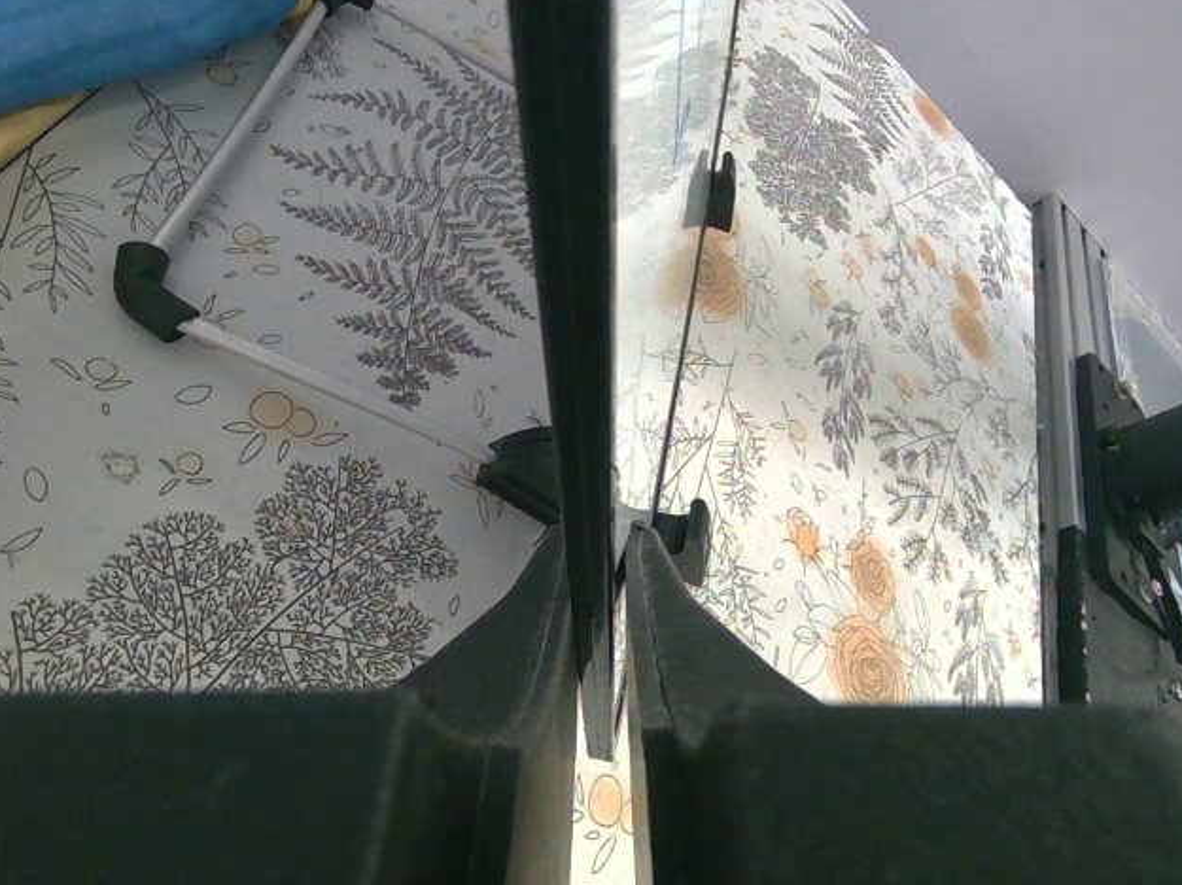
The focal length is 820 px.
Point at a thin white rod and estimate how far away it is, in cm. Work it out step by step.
Location: (197, 328)
Endpoints: (186, 324), (493, 458)
Apparent size = √((493 - 186)² + (458 - 324)²) = 335 px
True size ≈ 8.5 cm
Depth = focal length · true size / apparent size = 820 · 8.5 / 335 = 20.8 cm
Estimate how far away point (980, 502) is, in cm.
39.9
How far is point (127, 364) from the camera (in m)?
0.186
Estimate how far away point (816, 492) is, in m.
0.322
